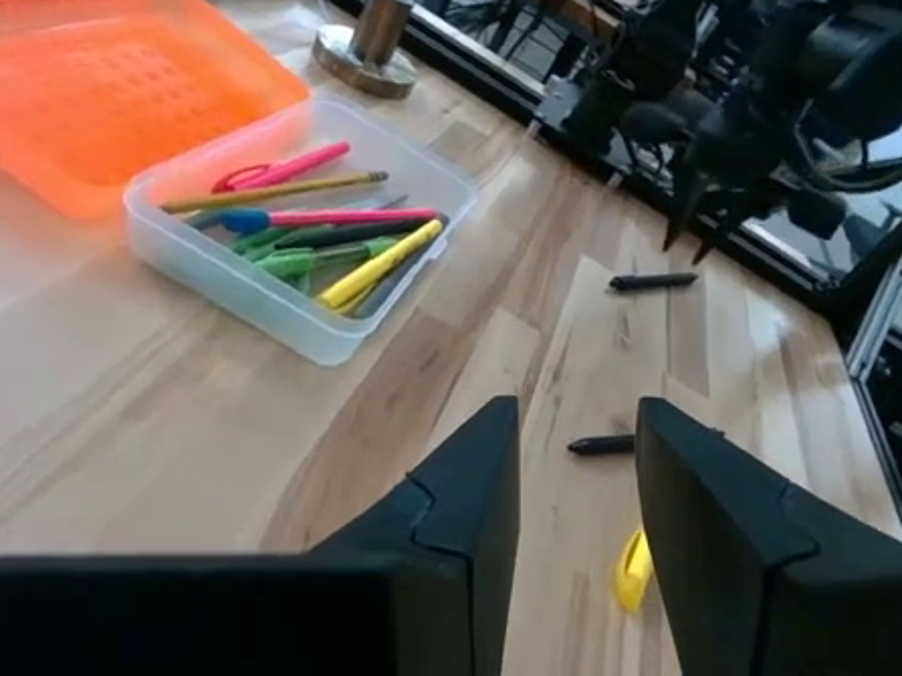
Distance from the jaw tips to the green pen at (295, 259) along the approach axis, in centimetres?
Estimated 23.9 cm.
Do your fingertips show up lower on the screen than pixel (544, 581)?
No.
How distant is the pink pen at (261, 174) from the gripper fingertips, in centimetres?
That's about 34.9 cm.
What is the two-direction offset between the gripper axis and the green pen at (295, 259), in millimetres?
You'd move 134 mm to the left and 33 mm down.
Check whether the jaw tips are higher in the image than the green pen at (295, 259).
No.
